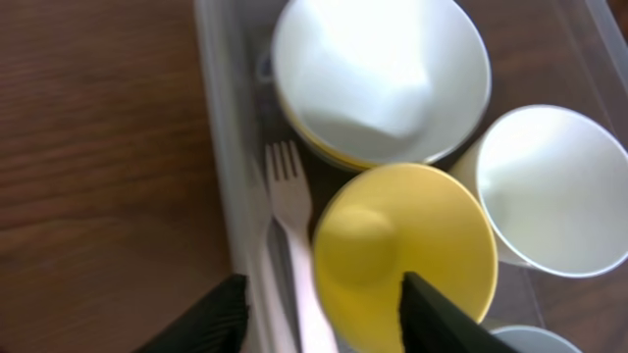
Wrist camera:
Distance from camera to the spot at pixel <130, 188>: does it exceed 8 centimeters? Return a boolean.
=> true
Distance from camera to the spot at pixel <453, 321>: does it exceed 14 centimeters? Return a boolean.
=> false
Distance from camera to the spot at pixel <230, 326>: does it exceed 20 centimeters? Return a boolean.
=> false
Distance from camera to the spot at pixel <522, 106>: does it exceed 40 centimeters? Return a boolean.
=> false
